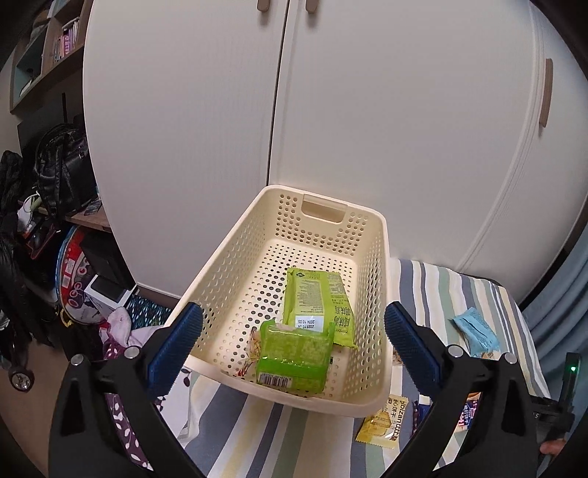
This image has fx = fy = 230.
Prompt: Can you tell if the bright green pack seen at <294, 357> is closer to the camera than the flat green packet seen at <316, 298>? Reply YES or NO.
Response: YES.

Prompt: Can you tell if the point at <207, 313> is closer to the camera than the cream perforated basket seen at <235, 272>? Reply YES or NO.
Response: YES.

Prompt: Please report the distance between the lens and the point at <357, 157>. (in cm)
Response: 31

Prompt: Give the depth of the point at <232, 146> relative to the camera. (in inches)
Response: 12

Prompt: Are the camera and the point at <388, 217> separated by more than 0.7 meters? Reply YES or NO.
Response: NO.

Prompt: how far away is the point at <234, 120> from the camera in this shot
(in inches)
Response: 11

